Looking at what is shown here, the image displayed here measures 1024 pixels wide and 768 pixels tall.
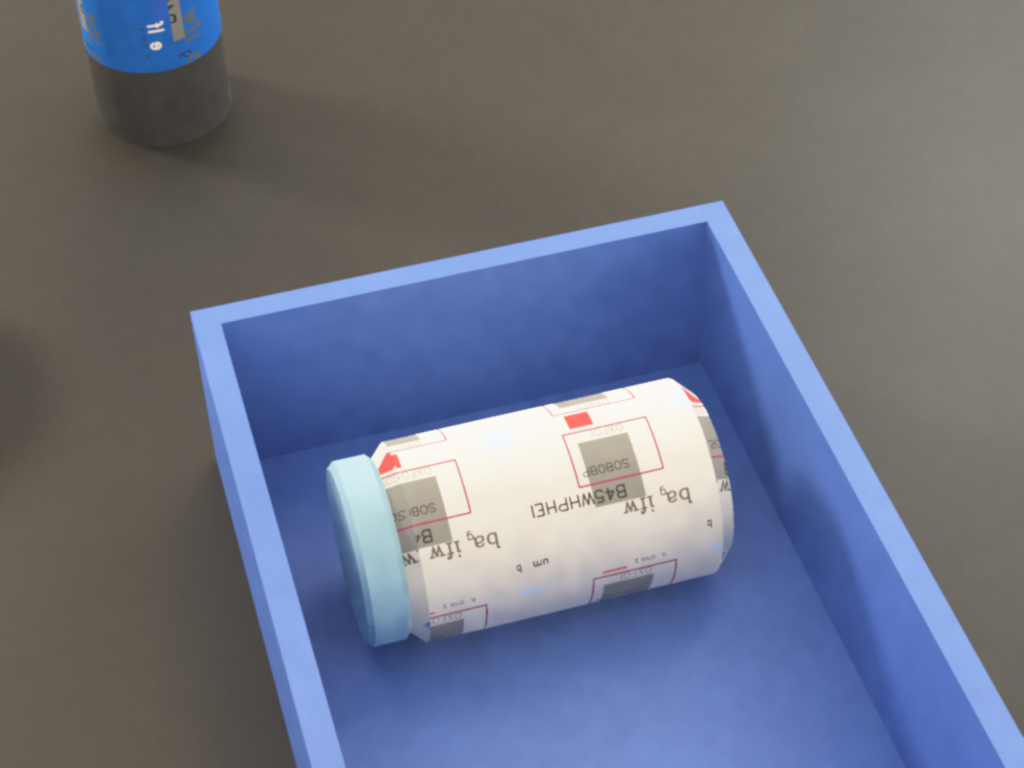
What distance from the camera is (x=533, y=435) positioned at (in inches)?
28.49

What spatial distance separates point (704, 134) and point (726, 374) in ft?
0.57

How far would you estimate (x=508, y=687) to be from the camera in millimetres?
736

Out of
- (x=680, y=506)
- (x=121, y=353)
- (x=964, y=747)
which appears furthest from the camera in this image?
(x=121, y=353)

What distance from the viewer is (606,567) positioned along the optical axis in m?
0.72

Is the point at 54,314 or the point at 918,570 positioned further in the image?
the point at 54,314

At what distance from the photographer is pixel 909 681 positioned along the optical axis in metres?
0.69

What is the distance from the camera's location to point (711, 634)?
0.75 m

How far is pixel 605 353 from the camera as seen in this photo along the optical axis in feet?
2.72

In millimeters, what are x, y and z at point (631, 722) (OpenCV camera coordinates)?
(40, 113, 724)

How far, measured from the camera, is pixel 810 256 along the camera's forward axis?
89.3cm

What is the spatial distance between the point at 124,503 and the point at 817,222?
31.2cm

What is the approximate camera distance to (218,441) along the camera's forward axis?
769 millimetres

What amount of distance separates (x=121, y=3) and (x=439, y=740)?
0.36 meters

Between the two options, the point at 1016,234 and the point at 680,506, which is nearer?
the point at 680,506

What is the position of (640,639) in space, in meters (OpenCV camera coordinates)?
(0.044, 0.088, 0.749)

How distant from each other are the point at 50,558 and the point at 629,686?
0.713 feet

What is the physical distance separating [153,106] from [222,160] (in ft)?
0.12

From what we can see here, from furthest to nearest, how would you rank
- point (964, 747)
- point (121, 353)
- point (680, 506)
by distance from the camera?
point (121, 353)
point (680, 506)
point (964, 747)

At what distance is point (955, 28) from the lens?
1004 millimetres

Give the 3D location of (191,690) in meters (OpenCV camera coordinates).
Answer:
(-0.110, 0.105, 0.743)

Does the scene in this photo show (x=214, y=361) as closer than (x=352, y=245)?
Yes
